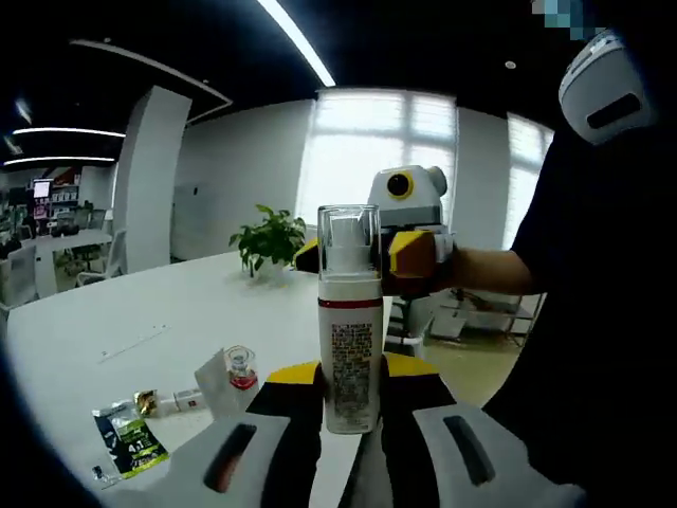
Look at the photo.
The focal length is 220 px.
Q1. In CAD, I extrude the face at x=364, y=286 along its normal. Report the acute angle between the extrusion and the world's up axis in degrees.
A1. ~74 degrees

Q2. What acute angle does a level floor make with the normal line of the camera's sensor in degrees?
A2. ~10 degrees

